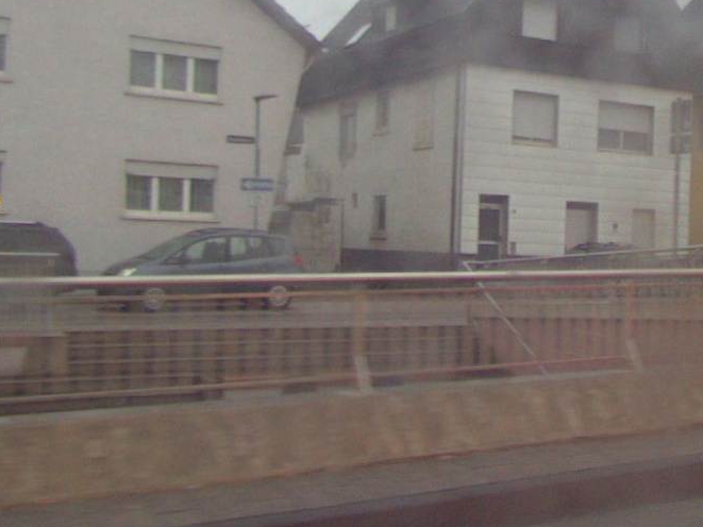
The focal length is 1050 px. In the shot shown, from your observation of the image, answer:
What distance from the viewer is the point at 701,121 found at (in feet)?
126

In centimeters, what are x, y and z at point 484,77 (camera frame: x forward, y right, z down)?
(3020, 389, -525)

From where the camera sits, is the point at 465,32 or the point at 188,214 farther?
the point at 465,32

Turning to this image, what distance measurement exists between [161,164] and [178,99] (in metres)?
1.55

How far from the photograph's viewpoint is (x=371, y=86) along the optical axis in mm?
35519

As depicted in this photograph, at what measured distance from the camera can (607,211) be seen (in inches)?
1269

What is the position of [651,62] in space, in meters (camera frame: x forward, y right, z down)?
(32.18, 9.51, -6.16)

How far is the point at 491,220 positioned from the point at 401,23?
687 cm

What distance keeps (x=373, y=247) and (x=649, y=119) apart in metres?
9.94

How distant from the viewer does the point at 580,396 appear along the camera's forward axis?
6.56 meters

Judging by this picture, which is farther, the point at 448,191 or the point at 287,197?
the point at 287,197

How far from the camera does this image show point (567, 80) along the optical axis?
1233 inches

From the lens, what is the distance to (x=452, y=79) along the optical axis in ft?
100

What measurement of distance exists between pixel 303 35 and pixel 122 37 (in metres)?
4.44

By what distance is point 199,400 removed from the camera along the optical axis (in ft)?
47.0

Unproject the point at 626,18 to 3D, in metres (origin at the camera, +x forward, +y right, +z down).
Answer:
(32.70, 8.88, -7.60)

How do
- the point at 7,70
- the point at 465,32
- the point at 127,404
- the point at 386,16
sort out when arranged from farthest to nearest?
the point at 386,16
the point at 465,32
the point at 7,70
the point at 127,404

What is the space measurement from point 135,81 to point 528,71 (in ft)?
38.5

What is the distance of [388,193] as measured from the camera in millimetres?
34274

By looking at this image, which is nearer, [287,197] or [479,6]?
[479,6]

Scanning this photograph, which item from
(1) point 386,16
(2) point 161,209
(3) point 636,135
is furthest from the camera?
(1) point 386,16

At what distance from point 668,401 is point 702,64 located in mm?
34713

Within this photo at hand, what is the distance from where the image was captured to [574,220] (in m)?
32.0
